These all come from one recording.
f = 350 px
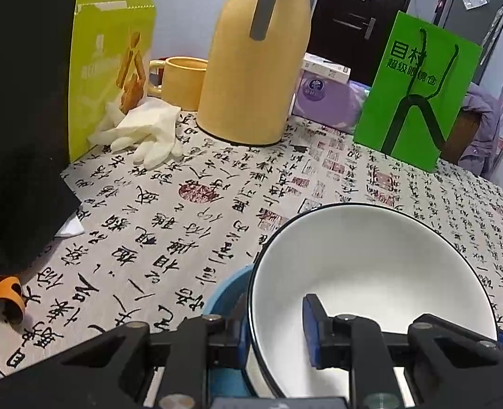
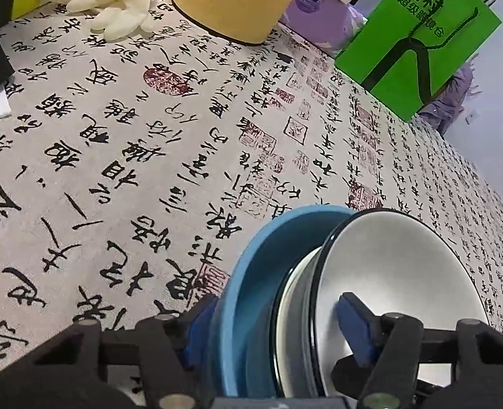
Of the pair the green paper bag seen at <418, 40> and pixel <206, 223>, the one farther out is the green paper bag seen at <418, 40>.
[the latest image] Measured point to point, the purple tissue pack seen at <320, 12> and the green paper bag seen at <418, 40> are 0.176 meters apart.
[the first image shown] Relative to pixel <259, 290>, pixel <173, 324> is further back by 0.114 meters.
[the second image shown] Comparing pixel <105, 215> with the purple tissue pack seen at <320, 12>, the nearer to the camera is pixel <105, 215>.
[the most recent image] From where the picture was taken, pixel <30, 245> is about 0.143 meters away.
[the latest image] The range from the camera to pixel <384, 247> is 0.146 meters.
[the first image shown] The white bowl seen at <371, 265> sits 0.168 meters from the camera.
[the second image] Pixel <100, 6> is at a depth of 0.281 meters.
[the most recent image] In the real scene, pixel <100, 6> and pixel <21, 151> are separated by 0.199 meters, point to point.
